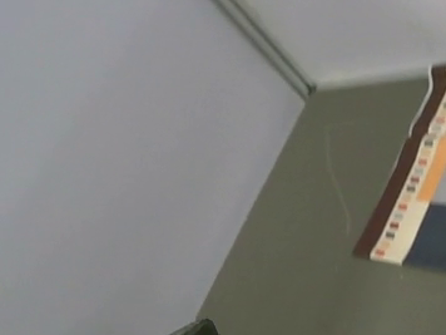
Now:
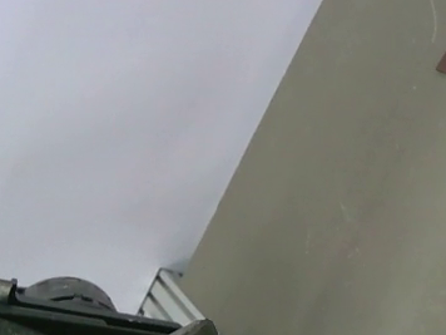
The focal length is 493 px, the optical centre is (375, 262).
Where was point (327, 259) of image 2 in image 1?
out of view
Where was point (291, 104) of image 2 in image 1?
[229, 291]
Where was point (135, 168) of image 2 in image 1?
out of view
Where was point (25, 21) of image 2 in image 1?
out of view
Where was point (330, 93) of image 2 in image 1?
[264, 279]
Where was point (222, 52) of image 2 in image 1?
[166, 251]
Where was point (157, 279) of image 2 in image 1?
out of view
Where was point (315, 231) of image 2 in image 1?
out of view
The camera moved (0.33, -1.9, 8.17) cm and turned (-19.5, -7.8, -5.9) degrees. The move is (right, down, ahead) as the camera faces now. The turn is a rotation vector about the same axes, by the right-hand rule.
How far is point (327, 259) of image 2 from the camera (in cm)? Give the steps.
Match in image 1: out of view, so can't triangulate
Depth ~ 55.5 cm
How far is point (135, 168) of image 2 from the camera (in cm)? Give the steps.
Match in image 1: out of view, so can't triangulate
Depth ~ 66.8 cm
